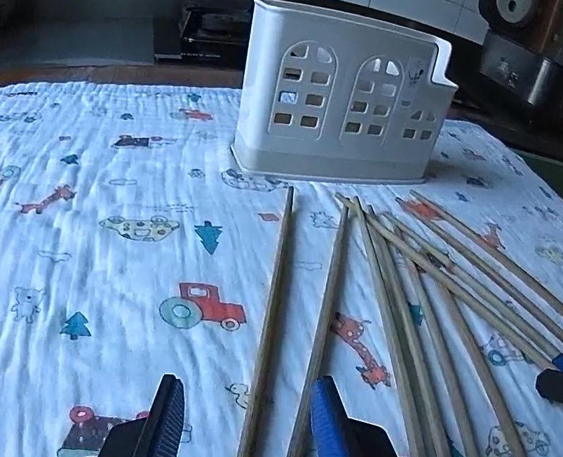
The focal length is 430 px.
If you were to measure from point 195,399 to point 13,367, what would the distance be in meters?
0.090

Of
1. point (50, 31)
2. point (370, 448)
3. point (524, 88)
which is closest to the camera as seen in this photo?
point (370, 448)

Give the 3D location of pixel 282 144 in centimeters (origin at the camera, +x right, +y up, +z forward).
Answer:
(0.2, 7.0, 35.5)

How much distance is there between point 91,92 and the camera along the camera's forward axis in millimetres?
465

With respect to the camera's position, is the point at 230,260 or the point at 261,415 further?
the point at 230,260

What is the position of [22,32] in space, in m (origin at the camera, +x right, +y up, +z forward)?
(-0.560, 0.459, 0.770)

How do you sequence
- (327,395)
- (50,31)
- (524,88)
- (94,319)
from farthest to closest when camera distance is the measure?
(524,88) → (50,31) → (94,319) → (327,395)

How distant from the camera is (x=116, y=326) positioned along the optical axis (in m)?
0.205

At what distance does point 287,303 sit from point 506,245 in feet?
0.772

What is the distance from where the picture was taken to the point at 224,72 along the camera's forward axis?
0.627m

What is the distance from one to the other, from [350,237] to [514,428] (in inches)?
6.77

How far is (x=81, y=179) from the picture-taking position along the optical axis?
30.9cm

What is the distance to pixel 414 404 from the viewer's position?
196 mm

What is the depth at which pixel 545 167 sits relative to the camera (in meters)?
0.924

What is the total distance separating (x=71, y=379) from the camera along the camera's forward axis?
0.565 ft

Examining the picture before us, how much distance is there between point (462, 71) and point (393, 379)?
1275 mm

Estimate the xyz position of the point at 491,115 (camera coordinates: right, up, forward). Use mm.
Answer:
(490, 273, 903)

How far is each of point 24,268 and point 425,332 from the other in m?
0.243

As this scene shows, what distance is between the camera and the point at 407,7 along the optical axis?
1172 millimetres

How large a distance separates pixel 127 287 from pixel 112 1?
1002mm

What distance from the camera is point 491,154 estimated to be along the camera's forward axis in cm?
58.5

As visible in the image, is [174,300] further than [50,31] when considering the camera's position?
No

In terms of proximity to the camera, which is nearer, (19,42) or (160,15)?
(19,42)
